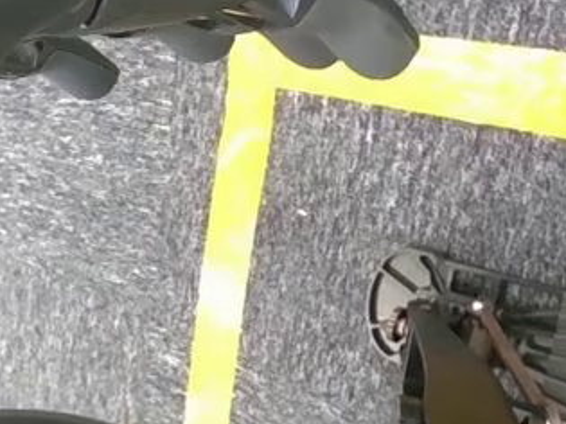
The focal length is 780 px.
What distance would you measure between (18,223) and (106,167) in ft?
0.58

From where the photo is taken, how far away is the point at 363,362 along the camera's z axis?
674mm

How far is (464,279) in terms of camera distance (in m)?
0.59

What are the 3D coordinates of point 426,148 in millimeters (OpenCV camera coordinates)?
(108, -47, 614)

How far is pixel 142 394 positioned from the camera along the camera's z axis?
85.9 cm

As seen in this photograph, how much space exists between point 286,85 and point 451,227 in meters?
0.20

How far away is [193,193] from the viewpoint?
782 millimetres

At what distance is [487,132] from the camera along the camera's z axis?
1.922 feet

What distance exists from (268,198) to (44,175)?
0.33 m

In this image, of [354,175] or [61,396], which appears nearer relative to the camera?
[354,175]

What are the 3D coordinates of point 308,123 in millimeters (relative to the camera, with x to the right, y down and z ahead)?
(20, -74, 678)

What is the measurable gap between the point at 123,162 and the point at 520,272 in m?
0.44

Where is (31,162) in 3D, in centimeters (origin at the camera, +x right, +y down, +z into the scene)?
(-30.1, -5.9, 91.6)

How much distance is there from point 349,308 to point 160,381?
0.27 m

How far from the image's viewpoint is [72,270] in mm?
899

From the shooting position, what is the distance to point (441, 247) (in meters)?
0.61

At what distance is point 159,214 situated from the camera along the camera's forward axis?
811mm

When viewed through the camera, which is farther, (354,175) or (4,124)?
(4,124)

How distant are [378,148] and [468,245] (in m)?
0.11

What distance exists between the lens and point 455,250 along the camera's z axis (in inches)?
23.88
